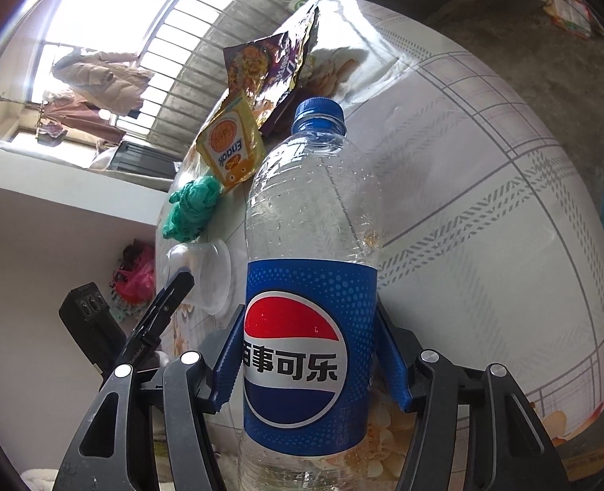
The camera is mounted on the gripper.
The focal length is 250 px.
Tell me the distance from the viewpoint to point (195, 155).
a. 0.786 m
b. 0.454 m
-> b.
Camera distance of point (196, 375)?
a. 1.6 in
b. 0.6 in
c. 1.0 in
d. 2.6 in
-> d.
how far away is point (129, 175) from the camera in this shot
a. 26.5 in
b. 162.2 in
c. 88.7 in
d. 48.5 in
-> d.
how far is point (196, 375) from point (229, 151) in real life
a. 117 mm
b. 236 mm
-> b.
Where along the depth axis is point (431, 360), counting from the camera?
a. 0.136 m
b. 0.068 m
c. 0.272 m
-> b.
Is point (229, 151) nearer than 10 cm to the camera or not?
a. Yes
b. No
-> b.
